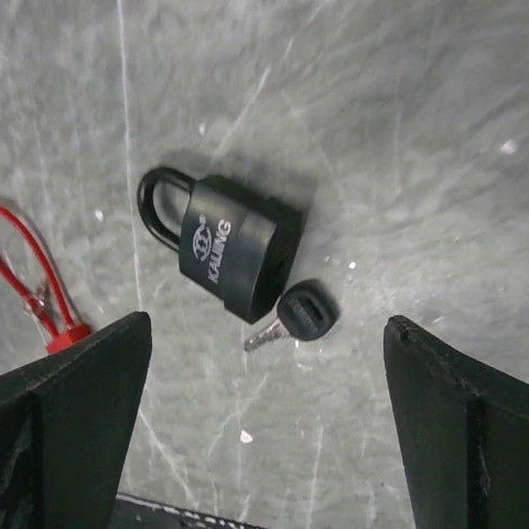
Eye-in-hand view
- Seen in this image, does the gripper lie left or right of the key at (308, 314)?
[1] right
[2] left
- [2]
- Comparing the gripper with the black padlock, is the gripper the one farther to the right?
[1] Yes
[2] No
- [1]
